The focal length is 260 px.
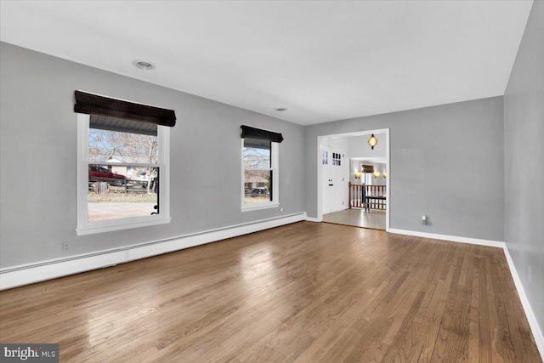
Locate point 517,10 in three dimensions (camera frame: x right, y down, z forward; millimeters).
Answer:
(2091, -1457, 2180)

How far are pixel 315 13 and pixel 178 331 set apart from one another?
9.49ft

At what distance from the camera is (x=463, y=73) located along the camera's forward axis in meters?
3.52

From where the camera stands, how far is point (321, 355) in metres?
1.73

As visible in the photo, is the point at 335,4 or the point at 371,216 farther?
the point at 371,216

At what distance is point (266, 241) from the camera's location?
486cm

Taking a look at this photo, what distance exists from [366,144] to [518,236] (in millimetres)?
7059

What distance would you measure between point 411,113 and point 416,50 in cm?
274

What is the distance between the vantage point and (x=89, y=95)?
327 centimetres

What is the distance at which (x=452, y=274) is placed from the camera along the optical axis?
3.21m

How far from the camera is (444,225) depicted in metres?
4.93

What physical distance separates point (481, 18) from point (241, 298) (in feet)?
11.3

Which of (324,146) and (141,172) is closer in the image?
(141,172)

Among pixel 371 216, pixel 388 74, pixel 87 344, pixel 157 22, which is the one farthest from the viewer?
pixel 371 216

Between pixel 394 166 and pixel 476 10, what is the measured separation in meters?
3.62

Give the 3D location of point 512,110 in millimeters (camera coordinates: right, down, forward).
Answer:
(3075, -911, 3262)

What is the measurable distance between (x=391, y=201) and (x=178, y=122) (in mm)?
4561

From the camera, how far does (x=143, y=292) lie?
268 centimetres

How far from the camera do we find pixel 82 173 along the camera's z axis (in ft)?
10.6

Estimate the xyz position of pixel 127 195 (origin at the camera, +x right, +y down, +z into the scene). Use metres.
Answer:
(-2.12, 0.21, 3.77)

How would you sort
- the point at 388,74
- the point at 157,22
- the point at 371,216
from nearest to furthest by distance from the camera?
1. the point at 157,22
2. the point at 388,74
3. the point at 371,216

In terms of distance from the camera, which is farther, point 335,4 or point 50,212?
point 50,212

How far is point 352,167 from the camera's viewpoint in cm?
1023
